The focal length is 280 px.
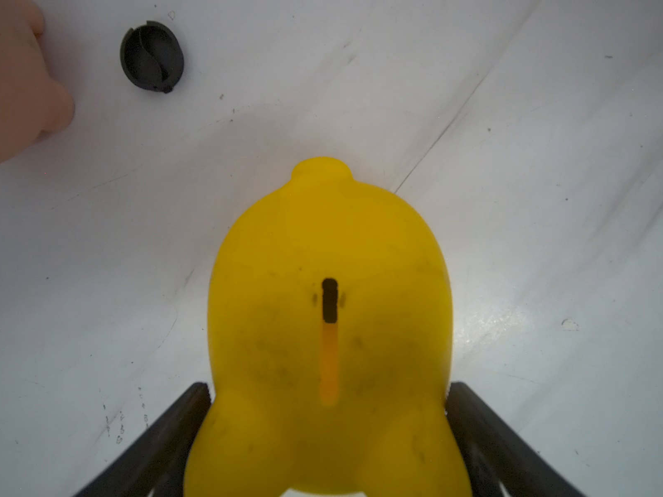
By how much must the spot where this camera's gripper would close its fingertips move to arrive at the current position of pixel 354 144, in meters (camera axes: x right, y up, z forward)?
(0.014, 0.106, 0.068)

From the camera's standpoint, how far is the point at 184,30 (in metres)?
0.161

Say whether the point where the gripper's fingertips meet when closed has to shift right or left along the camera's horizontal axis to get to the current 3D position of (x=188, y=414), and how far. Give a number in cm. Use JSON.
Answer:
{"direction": "left", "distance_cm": 4.0}

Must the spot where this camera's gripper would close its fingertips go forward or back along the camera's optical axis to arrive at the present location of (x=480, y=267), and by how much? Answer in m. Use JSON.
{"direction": "forward", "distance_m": 0.074}

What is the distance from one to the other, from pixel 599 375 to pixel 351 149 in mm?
201

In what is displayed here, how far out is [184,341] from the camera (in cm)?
18.2

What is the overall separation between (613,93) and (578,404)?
0.175 metres

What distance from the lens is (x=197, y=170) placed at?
169 mm

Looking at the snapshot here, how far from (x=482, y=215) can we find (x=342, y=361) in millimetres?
137

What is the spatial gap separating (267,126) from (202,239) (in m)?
0.076

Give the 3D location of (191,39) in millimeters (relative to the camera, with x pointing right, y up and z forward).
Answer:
(-83, 116, 161)

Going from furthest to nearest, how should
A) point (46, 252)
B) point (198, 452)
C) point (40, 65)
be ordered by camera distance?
point (46, 252)
point (40, 65)
point (198, 452)

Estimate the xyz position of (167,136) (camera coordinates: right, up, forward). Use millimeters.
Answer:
(-100, 64, 168)

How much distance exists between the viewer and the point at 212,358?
0.264ft

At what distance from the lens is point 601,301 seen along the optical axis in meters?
0.170

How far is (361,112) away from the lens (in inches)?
6.38

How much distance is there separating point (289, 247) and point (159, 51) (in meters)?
0.159

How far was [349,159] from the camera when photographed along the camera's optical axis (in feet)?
0.542

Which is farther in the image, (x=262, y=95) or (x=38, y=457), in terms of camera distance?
(x=38, y=457)

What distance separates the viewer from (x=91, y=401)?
0.623ft

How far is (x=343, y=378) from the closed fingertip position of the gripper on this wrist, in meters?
0.031

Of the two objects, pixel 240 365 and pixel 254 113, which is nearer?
pixel 240 365

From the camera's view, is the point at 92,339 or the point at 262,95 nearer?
the point at 262,95

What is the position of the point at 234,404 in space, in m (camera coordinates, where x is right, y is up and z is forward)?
(-0.025, -0.037, 0.072)

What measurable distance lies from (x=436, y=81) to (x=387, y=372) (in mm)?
154

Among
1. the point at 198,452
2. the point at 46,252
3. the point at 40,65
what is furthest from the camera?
the point at 46,252

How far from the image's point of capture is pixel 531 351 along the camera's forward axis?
0.574 ft
